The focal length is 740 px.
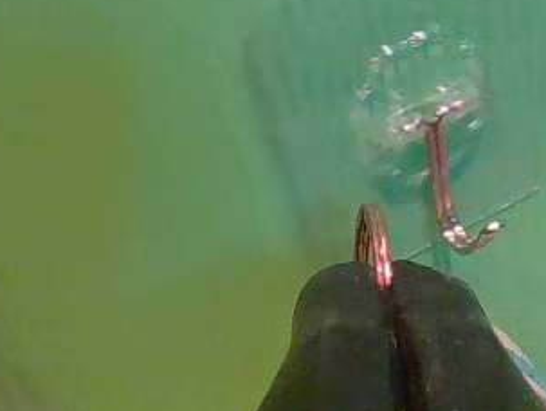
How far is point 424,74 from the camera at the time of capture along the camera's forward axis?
124 mm

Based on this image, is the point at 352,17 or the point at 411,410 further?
the point at 352,17

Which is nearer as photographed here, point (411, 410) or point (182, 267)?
point (411, 410)

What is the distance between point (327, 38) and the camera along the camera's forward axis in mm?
115

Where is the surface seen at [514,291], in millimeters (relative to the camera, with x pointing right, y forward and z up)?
(53, 157, -19)

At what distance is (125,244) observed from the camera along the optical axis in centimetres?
12.1

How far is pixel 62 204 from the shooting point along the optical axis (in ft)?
0.374

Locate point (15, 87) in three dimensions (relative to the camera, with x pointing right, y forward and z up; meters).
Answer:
(-0.035, 0.104, 0.016)

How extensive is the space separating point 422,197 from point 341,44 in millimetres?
35

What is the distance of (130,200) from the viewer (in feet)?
0.385

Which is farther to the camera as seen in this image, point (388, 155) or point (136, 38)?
point (388, 155)

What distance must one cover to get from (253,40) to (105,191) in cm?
3.3

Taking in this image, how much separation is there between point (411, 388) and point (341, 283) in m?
0.039

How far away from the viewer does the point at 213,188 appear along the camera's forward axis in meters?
0.121

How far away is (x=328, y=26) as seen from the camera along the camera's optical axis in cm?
11.4

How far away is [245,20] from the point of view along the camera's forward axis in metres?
0.110

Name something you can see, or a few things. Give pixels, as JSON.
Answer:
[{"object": "key ring", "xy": [370, 242]}]
